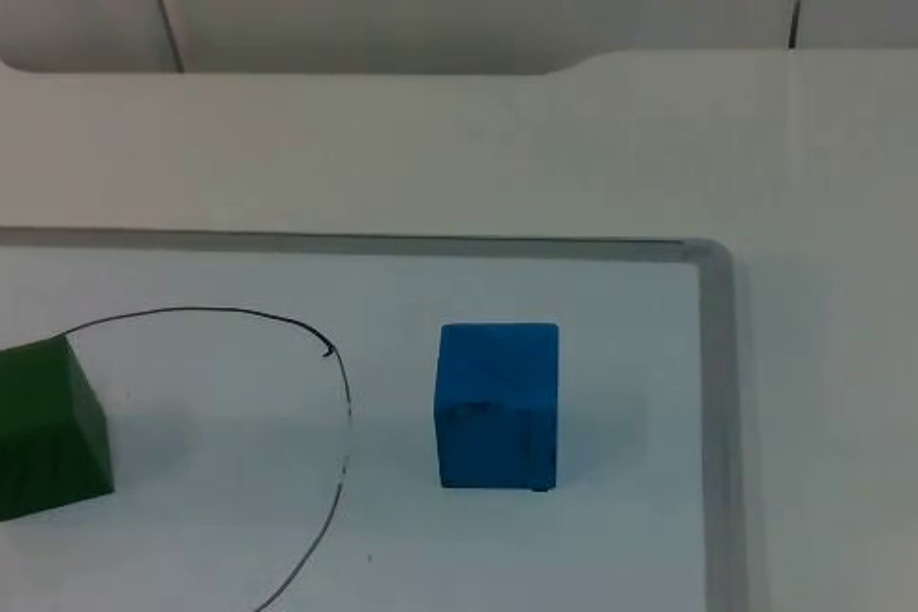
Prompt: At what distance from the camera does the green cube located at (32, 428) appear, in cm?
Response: 45.1 cm

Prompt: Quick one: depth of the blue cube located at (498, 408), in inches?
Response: 17.6 in

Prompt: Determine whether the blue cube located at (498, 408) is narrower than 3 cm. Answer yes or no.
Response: no

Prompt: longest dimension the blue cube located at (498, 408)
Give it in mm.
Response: 69 mm

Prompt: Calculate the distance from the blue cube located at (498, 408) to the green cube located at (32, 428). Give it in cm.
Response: 18.2 cm

